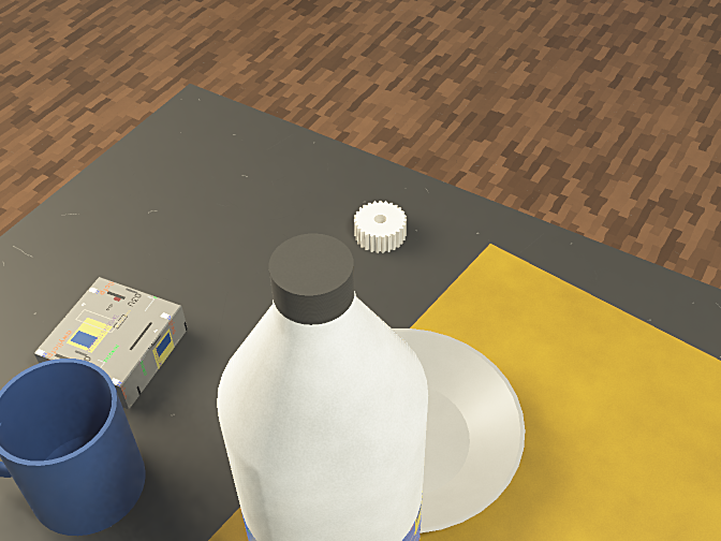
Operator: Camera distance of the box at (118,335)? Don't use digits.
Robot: Sixty-six centimetres.
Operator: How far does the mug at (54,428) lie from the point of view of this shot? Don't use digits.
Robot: Sixty-one centimetres.
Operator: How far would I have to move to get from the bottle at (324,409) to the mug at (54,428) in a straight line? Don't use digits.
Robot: Thirty-four centimetres.
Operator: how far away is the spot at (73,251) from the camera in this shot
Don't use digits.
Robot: Seventy-six centimetres.
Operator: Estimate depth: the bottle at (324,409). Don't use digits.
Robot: Thirty-three centimetres.
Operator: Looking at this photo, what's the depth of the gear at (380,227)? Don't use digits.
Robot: Seventy-five centimetres.
